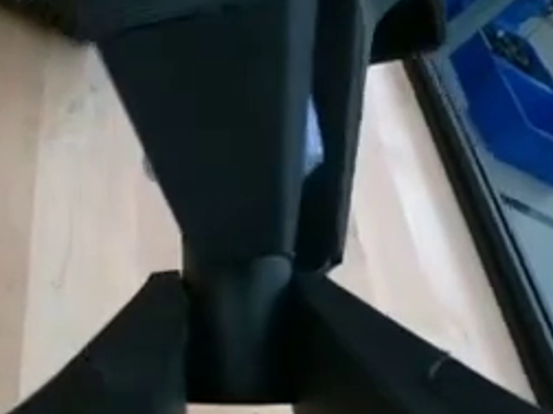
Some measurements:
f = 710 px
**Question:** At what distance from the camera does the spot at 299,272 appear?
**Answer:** Somewhere near 103 mm.

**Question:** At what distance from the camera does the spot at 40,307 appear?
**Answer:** Somewhere near 236 mm.

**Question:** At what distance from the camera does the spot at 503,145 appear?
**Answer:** Somewhere near 3127 mm.

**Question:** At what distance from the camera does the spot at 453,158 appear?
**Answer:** Somewhere near 522 mm.

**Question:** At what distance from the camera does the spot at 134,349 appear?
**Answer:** Somewhere near 76 mm.

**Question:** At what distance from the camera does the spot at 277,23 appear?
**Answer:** Somewhere near 87 mm.

